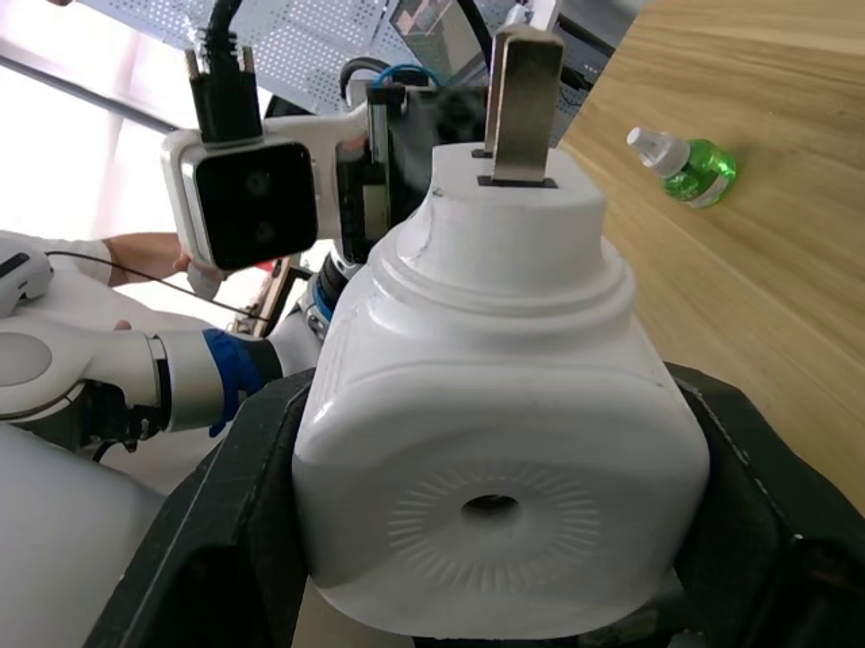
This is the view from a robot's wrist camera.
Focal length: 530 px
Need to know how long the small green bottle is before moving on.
That's around 0.083 metres.
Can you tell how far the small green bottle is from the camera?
It's about 0.380 metres away.
